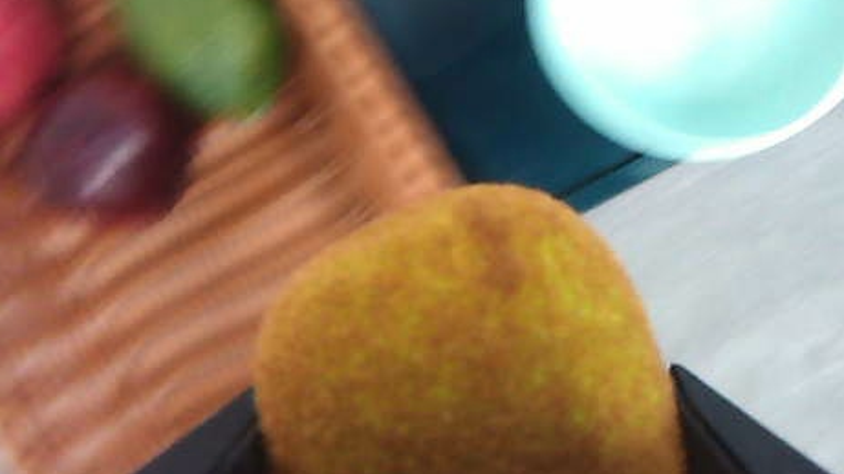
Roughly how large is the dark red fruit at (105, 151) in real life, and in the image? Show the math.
Real size ≈ 5.5 cm
Edges: (98, 209), (118, 64)
Size in the image = √((118 - 98)² + (209 - 64)²) = 146 px
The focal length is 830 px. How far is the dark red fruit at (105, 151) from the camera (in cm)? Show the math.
Depth = focal length × real size / size in the image = 830 × 5.5 / 146 = 31.3 cm
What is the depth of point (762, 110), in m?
0.315
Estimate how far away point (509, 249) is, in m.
0.097
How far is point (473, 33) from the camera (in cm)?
36.1
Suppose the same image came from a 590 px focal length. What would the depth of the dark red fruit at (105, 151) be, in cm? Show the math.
Depth = focal length × real size / size in the image = 590 × 5.5 / 146 = 22.2 cm
